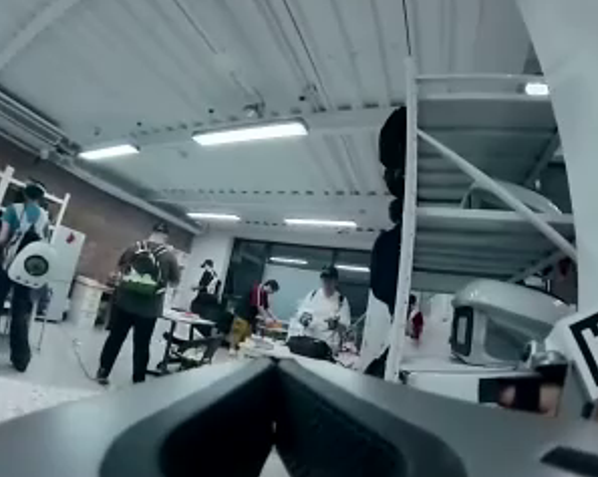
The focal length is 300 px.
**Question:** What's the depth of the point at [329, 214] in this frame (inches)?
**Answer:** 180.9 inches

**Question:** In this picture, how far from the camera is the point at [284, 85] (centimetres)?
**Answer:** 244.0 centimetres

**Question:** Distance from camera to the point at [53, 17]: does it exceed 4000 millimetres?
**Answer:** no

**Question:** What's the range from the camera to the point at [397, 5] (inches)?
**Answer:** 60.7 inches

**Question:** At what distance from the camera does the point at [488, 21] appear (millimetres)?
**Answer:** 1477 millimetres

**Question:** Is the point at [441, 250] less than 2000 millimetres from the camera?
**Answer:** yes

